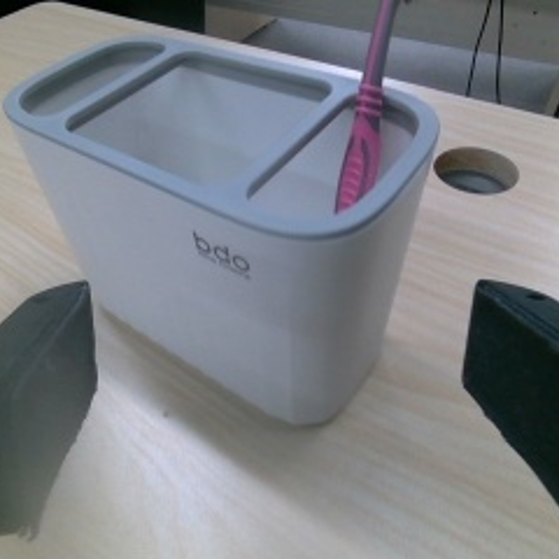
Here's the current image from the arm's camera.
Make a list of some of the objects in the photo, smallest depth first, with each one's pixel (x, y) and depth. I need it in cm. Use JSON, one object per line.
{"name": "white toothbrush holder", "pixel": [192, 187], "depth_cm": 14.1}
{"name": "pink toothbrush", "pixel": [362, 157], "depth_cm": 16.7}

